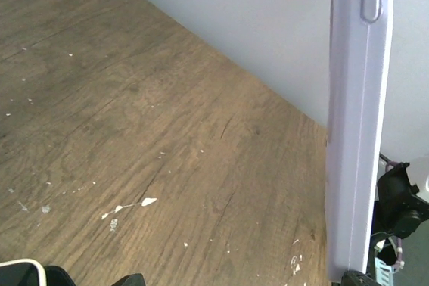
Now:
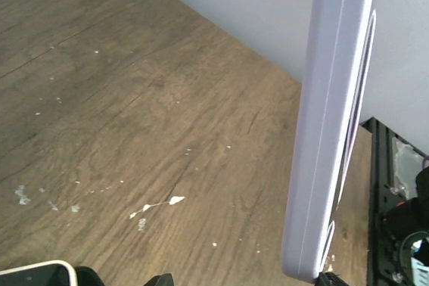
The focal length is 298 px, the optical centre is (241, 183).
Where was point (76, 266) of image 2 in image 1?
[46, 265]
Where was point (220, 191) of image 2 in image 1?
[192, 193]
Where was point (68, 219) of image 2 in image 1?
[38, 219]
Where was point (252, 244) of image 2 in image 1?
[222, 245]
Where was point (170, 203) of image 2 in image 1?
[142, 204]
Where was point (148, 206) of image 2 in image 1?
[120, 207]
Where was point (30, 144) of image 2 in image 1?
[0, 145]
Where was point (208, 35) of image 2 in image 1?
[184, 42]
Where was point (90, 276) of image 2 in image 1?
[60, 275]
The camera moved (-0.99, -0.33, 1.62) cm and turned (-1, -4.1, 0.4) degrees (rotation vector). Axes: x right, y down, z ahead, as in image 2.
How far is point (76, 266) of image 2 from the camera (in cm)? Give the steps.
Match in image 1: (46, 265)
Lens distortion: small
Without the rotation = (46, 265) rotated by (1, 4.1, -0.4) degrees = (76, 257)
Parallax in y = 257 − 266 = -9 px, too small to triangulate
Estimated depth ≈ 27.1 cm
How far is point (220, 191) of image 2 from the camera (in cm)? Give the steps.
Match in image 1: (192, 193)
Lens distortion: small
Without the rotation = (192, 193) rotated by (1, 4.1, -0.4) degrees = (214, 188)
Parallax in x = 214 − 220 = -6 px, too small to triangulate
Estimated depth ≈ 38.9 cm
